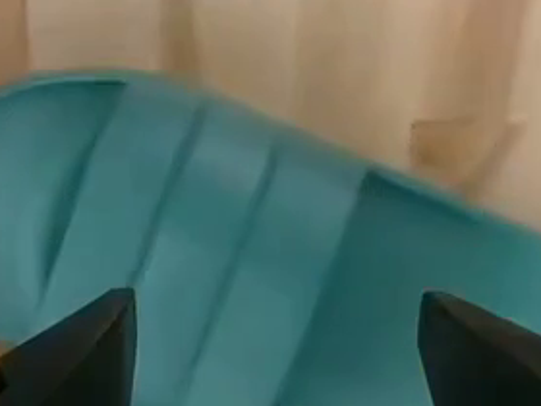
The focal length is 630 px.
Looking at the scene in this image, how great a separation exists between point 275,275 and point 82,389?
4.44 inches

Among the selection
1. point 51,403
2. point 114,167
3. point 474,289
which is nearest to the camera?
point 51,403

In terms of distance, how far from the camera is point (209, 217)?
0.18 meters

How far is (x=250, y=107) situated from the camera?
0.23 m

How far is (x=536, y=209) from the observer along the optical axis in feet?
0.84

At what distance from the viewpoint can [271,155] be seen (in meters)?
0.18

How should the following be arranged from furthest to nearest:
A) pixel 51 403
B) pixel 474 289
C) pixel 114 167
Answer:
pixel 474 289 → pixel 114 167 → pixel 51 403

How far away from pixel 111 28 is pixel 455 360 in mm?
164

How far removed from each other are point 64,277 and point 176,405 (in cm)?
5.1

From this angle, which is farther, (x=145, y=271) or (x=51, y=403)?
(x=145, y=271)

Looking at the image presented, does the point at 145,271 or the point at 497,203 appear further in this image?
the point at 497,203

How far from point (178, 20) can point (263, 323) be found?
0.11 meters

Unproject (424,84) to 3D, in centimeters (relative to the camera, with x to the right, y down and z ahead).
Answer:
(5.6, -4.3, 23.4)

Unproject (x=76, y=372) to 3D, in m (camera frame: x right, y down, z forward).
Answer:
(-0.023, 0.020, 0.073)

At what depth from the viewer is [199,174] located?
0.18 meters

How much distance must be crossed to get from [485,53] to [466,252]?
0.07 meters

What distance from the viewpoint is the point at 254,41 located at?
0.22 metres

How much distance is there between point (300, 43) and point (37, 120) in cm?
9.4

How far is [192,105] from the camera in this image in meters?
0.18

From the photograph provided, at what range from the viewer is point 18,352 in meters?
0.08

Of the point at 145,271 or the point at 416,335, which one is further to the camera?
the point at 416,335

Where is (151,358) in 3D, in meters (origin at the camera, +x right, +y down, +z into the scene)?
(-0.036, 0.046, 0.184)

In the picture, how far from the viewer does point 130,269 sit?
0.596 feet
